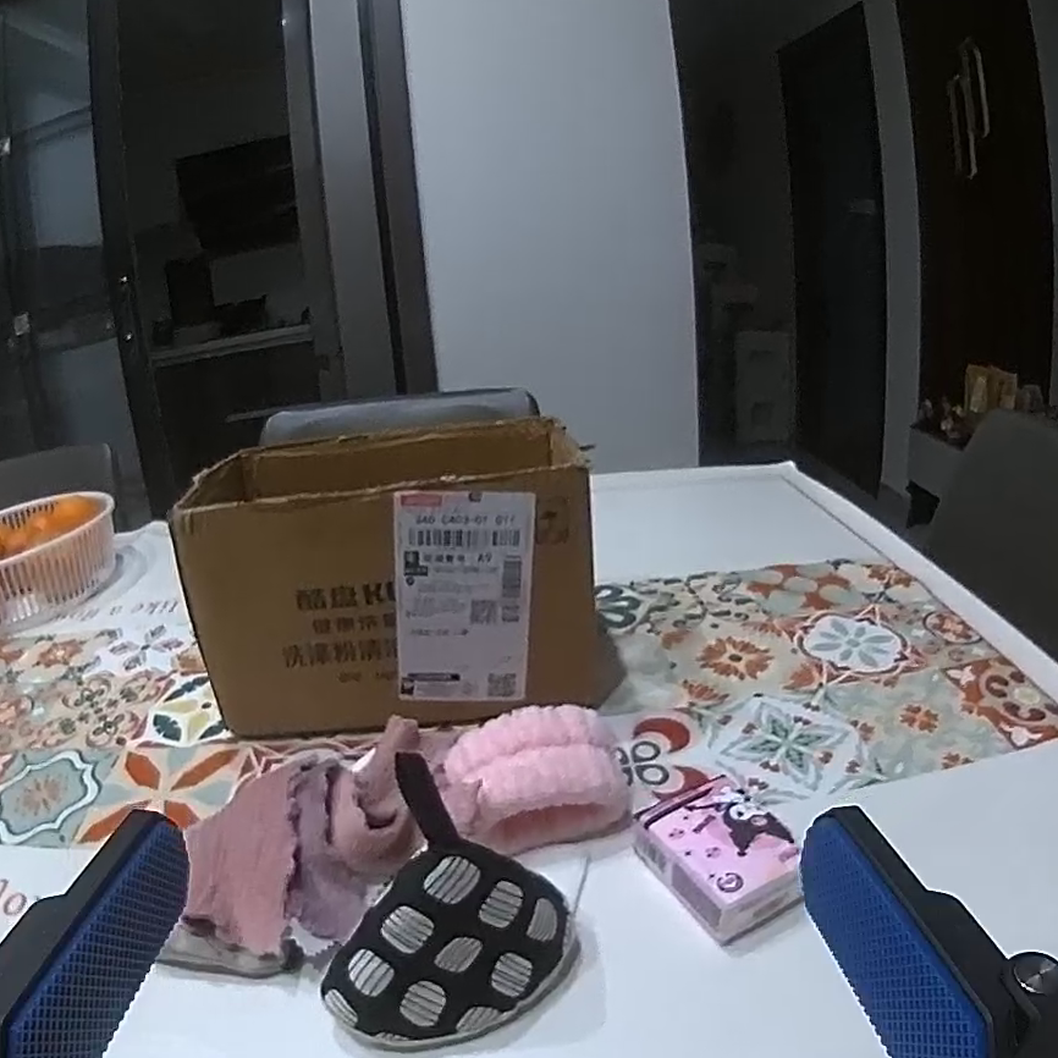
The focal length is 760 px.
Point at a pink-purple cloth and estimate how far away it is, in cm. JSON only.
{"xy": [249, 871], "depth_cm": 30.8}
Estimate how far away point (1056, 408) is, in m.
2.159
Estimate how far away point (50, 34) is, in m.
1.295
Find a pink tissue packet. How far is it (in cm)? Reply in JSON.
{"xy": [712, 859], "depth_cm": 29.3}
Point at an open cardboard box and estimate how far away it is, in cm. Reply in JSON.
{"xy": [384, 595], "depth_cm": 41.2}
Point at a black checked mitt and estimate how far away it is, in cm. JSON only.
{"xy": [452, 943], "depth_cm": 24.6}
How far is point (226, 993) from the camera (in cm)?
27.7
